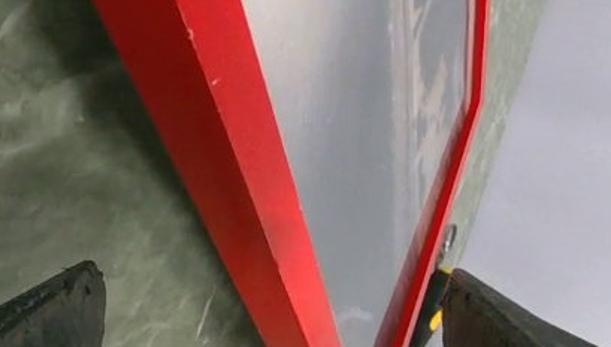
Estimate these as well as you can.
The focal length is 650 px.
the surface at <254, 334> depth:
12.5 in.
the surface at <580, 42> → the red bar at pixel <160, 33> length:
33.9 in.
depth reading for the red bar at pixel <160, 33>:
5.2 in.
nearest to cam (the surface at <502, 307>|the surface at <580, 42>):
The surface at <502, 307>.
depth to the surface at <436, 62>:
16.3 in.
